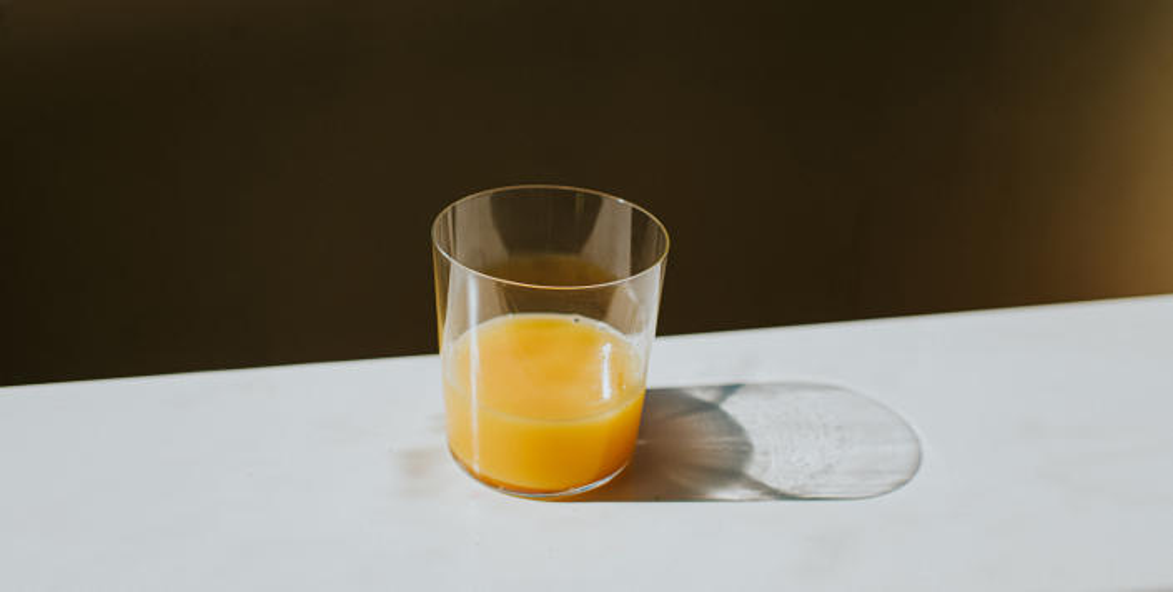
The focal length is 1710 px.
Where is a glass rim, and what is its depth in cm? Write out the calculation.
Position in the image: (554, 188)
Edge pixels: (431, 230), (671, 241)
Span in the image = √((671 − 431)² + (241 − 230)²) = 240 px
Actual span ≈ 8.5 cm
Depth = focal length × actual span / span in the image = 1710 × 8.5 / 240 = 60.6 cm
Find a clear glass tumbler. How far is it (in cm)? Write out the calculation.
Position in the image: (546, 331)
Edge pixels: (539, 494), (549, 188)
Span in the image = √((549 − 539)² + (494 − 188)²) = 306 px
Actual span ≈ 11.2 cm
Depth = focal length × actual span / span in the image = 1710 × 11.2 / 306 = 62.6 cm
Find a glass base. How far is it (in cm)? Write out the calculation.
Position in the image: (536, 493)
Edge pixels: (453, 461), (623, 471)
Span in the image = √((623 − 453)² + (471 − 461)²) = 170 px
Actual span ≈ 6.3 cm
Depth = focal length × actual span / span in the image = 1710 × 6.3 / 170 = 63.4 cm
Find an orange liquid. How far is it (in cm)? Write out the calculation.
Position in the image: (543, 401)
Edge pixels: (445, 401), (643, 401)
Span in the image = 643 − 445 = 198 px
Actual span ≈ 7.2 cm
Depth = focal length × actual span / span in the image = 1710 × 7.2 / 198 = 62.2 cm
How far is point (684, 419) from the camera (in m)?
0.677
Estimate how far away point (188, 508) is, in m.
0.613
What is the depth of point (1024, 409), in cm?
69.8
